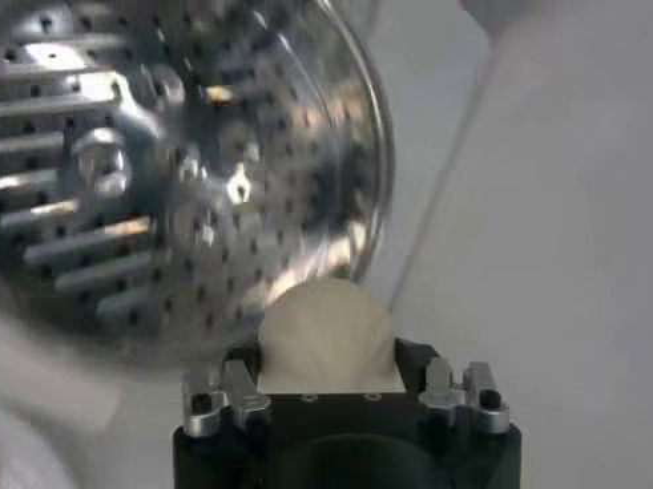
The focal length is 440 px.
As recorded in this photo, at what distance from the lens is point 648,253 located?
0.418 meters

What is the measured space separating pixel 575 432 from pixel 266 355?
1.140 ft

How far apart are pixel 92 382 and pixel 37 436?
18.5 centimetres

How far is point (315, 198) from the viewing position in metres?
0.370

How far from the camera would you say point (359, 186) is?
0.352m

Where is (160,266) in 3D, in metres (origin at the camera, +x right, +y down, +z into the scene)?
(-0.120, 0.016, 0.312)

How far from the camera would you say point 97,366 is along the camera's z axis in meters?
0.243

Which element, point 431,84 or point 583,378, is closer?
point 583,378

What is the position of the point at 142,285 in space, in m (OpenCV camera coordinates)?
(-0.130, 0.029, 0.305)

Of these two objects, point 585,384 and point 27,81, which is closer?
point 27,81

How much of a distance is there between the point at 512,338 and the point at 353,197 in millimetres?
243

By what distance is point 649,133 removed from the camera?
45.4 centimetres

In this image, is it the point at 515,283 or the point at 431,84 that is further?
the point at 431,84

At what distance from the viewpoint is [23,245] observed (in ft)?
0.878

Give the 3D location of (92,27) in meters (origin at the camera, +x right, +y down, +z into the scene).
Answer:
(-0.165, -0.153, 0.304)

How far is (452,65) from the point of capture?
0.693 metres

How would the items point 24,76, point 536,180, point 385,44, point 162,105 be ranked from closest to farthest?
point 24,76 → point 162,105 → point 536,180 → point 385,44

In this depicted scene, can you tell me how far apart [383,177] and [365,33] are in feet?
1.196

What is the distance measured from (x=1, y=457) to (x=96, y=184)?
25.6cm

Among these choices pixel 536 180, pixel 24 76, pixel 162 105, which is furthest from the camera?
pixel 536 180

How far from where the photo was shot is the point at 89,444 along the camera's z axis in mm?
397

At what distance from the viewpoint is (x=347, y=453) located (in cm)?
12.7

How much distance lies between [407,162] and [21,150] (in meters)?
0.470
